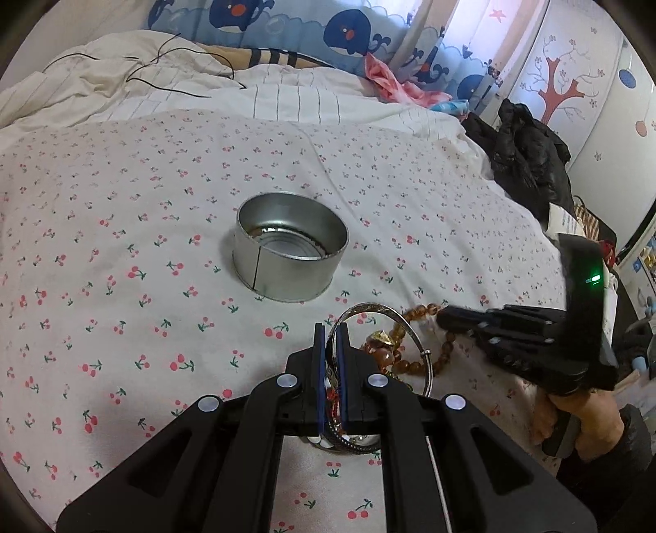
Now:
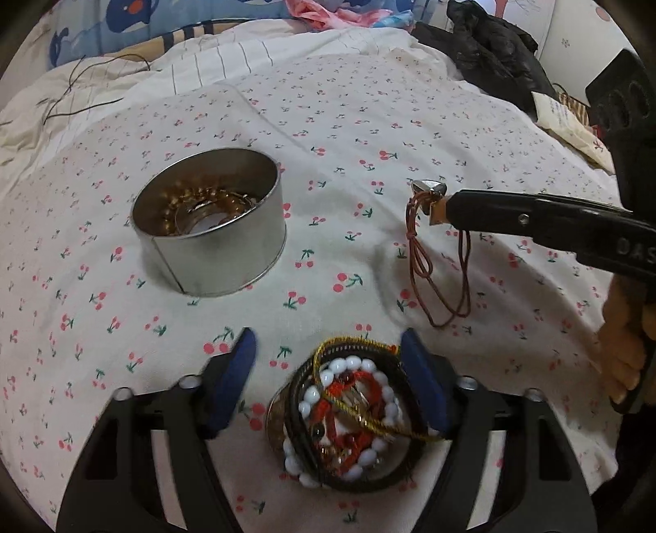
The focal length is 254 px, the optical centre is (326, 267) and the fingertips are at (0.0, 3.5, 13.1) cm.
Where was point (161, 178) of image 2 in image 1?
[259, 200]
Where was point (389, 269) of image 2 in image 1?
[394, 320]
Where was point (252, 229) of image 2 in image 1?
[319, 269]
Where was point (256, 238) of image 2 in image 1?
[322, 274]
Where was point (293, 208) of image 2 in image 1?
[342, 259]
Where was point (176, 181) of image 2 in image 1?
[267, 208]
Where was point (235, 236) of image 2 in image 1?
[305, 268]
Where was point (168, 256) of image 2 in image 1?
[263, 263]
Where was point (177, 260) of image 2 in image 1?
[262, 267]
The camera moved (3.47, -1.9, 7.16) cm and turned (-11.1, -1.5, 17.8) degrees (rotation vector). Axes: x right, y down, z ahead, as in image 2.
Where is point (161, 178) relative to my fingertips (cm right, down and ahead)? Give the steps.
Same point in image 1: (259, 200)
Lens distortion: too large to triangulate
Depth ≈ 14.4 cm
Right of the camera ≈ -11.7 cm
Down from the camera ≈ -6.3 cm
Offset = (right, down, depth) - fingertips = (-11.7, -6.3, 14.4) - (0.0, 3.5, 13.1) = (-11.7, -9.8, 1.3) cm
Between the fingers? no
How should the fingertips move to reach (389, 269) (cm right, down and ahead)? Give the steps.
Same point in image 1: (394, 320)
Lens distortion: small
With the camera's turn undone = (394, 320) rotated by (11.1, 1.5, -17.8) degrees = (406, 247)
Shift in y = 247 - 269 = -22 px
Pixels from centre = 247 - 267 = -20 px
Depth = (focal length × move down - pixels from centre × move ahead) / shift = (254 × (-1.9) - (-20) × 7.16) / (-22) = (-482.6 - (-143.2)) / (-22) = -339.4 / (-22) = 15.4 cm
Right of the camera ≈ 4.0 cm
Down from the camera ≈ 0.1 cm
Offset = (right, down, depth) - fingertips = (4.0, 0.1, 15.4) - (0.0, 3.5, 13.1) = (4.0, -3.4, 2.3) cm
Between the fingers? no
